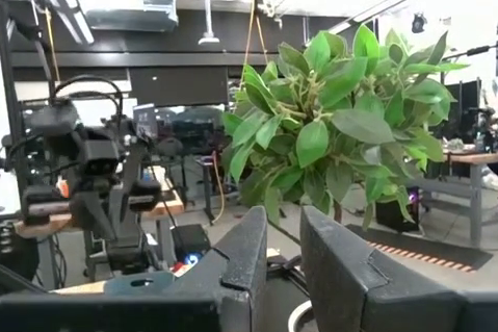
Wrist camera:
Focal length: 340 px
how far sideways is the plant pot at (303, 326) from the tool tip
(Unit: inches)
1.8 in right
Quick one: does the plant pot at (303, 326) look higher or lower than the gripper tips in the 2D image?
lower
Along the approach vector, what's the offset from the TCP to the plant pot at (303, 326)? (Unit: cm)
23.1 cm
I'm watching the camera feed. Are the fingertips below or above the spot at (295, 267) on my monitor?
above
